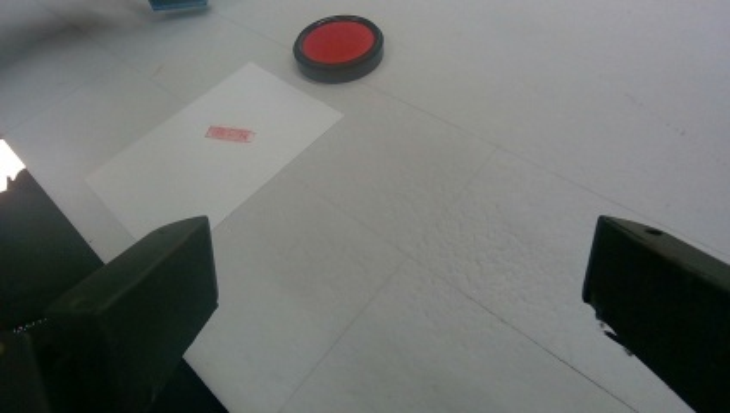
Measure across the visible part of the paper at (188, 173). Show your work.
True size ~ 14.4 cm
Endpoints: (122, 222), (301, 93)
Size in the image = sqrt((301 - 122)**2 + (222 - 93)**2) = 221 px
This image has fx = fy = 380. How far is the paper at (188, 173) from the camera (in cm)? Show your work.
Distance from the camera = focal length * true size / size in the image = 380 * 14.4 / 221 = 24.8 cm
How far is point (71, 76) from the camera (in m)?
0.31
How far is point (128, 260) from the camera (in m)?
0.07
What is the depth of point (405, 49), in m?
0.29
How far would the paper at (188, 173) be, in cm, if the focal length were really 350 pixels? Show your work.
Distance from the camera = focal length * true size / size in the image = 350 * 14.4 / 221 = 22.8 cm
